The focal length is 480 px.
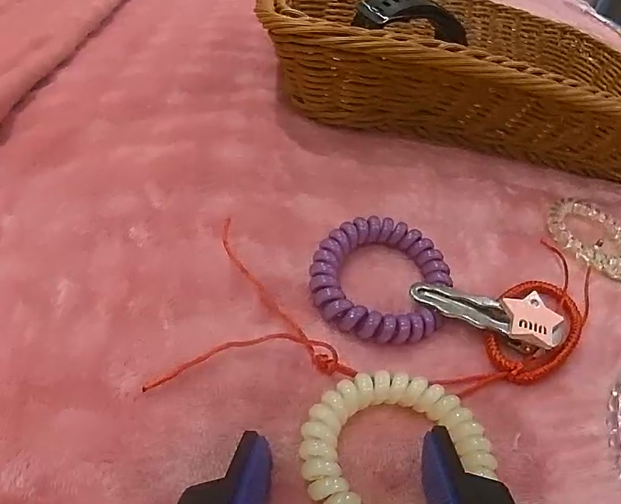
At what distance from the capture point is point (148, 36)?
1.031ft

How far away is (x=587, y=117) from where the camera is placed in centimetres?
21.5

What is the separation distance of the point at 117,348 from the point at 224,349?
1.26 inches

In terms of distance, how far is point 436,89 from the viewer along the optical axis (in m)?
0.213

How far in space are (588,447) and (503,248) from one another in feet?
0.298

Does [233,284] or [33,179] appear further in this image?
[33,179]

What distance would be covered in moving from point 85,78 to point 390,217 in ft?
0.665

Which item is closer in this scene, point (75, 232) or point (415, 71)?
point (75, 232)

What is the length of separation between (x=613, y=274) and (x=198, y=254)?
17.8 cm

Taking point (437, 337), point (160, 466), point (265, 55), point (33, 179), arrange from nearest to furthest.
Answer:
point (160, 466) → point (437, 337) → point (33, 179) → point (265, 55)

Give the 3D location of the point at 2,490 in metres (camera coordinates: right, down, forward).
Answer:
(-0.080, 0.056, 0.092)

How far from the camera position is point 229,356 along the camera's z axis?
13.3 centimetres

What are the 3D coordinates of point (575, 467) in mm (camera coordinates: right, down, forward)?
(80, 63, 118)

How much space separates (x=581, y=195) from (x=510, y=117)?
62 mm

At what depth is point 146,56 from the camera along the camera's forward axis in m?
0.284

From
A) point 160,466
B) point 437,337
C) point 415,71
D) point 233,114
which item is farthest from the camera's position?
point 233,114

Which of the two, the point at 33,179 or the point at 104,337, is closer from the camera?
the point at 104,337

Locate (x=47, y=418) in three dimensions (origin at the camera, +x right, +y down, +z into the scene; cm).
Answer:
(-7.2, 4.2, 10.9)

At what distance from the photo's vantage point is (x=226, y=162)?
0.668ft

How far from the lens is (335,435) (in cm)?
11.6

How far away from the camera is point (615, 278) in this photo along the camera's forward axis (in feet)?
0.615

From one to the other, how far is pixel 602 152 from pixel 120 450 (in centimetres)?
28.0

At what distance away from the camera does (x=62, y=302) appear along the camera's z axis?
138mm
